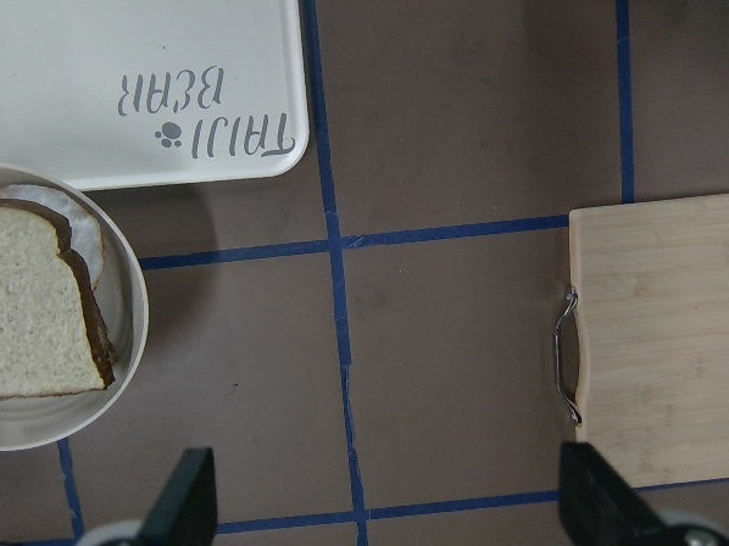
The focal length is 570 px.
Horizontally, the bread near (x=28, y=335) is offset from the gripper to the left.
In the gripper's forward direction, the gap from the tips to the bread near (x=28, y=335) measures 210 mm.
